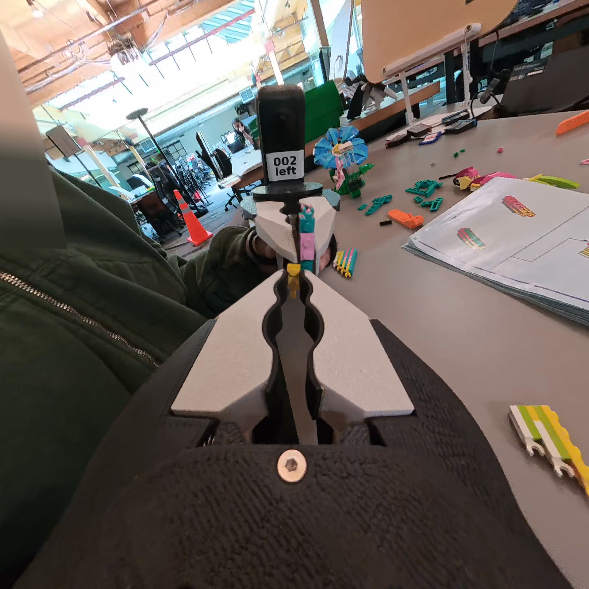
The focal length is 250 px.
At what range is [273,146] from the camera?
0.244 metres

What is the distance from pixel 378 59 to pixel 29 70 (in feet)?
21.423

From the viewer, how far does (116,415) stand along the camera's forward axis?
182 millimetres

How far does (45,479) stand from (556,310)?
328 mm

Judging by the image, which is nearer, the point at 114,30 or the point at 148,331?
the point at 148,331

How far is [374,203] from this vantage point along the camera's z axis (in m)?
0.420

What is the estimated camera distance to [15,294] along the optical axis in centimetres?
17.2

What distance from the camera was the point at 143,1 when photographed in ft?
14.177

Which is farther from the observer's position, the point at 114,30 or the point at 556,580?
the point at 114,30

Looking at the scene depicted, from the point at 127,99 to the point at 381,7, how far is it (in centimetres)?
632.2

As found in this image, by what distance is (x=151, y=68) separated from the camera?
4.756 m

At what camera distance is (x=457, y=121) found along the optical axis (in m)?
0.599

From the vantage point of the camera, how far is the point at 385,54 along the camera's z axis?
64.0 cm

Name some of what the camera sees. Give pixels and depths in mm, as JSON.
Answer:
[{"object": "striped brick panel", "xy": [554, 446], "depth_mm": 114}]

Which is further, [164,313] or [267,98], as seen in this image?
[164,313]

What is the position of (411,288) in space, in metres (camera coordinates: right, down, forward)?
(0.113, -0.006, 0.239)

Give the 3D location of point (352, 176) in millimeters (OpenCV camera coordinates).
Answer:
(105, -214, 450)

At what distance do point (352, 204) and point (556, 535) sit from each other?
1.487ft
